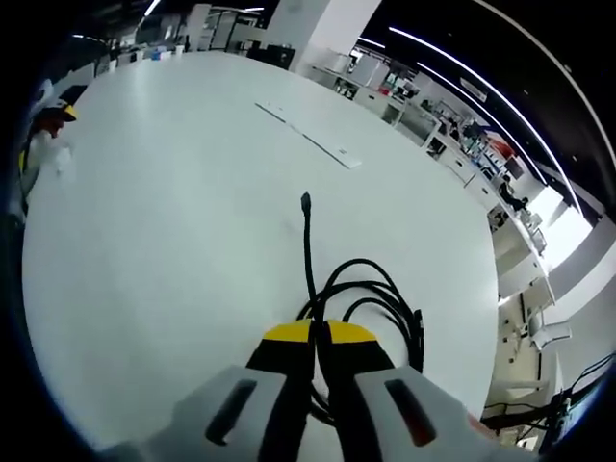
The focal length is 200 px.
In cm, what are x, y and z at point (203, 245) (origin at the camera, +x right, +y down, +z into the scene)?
(-10.7, 1.3, 16.8)

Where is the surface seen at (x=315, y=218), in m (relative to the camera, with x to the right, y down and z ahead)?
(-0.003, -0.017, 0.246)

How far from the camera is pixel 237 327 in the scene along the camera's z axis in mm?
139

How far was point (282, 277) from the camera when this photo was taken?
18.2cm

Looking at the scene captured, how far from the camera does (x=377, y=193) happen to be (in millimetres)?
340

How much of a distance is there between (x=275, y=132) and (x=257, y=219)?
0.225 metres

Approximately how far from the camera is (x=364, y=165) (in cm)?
39.3

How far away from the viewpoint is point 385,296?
0.202 m

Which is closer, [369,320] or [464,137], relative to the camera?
[369,320]

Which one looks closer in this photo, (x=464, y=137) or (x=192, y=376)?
(x=192, y=376)

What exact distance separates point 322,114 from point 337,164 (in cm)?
27.8

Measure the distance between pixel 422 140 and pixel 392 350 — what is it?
2107mm

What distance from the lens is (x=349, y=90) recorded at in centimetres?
233.3

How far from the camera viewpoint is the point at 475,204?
0.663 metres

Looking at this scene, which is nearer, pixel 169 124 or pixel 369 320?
pixel 369 320

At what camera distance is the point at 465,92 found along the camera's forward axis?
12.733ft

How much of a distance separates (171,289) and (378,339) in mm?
196

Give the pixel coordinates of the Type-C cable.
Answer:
(308, 252)
